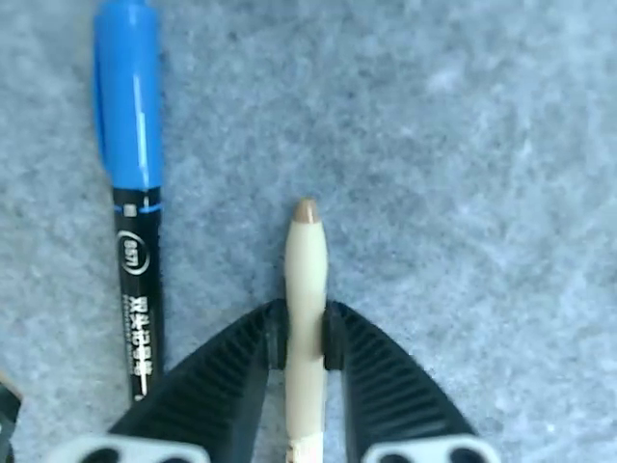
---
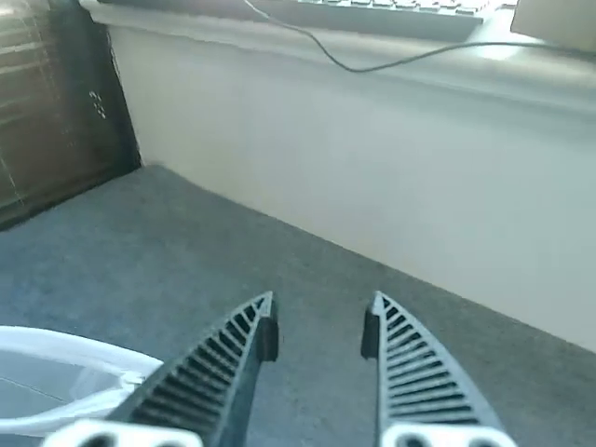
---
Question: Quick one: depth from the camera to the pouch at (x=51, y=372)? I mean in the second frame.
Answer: Approx. 21.5 centimeters

